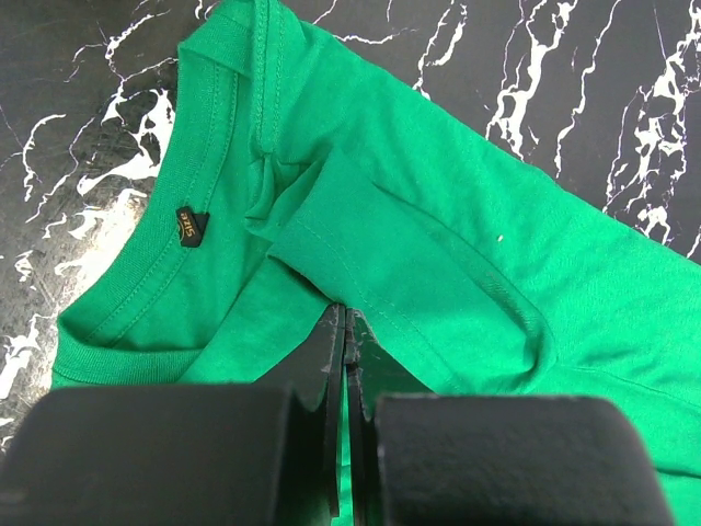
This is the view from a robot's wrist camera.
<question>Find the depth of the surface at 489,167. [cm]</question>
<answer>23.2 cm</answer>
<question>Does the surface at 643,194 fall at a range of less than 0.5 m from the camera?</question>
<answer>yes</answer>
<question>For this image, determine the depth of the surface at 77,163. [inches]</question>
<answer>7.3 in</answer>
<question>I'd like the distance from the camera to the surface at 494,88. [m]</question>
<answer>0.237 m</answer>
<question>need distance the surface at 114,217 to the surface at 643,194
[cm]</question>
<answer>31.1 cm</answer>
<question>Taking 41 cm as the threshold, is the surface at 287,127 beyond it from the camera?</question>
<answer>no</answer>
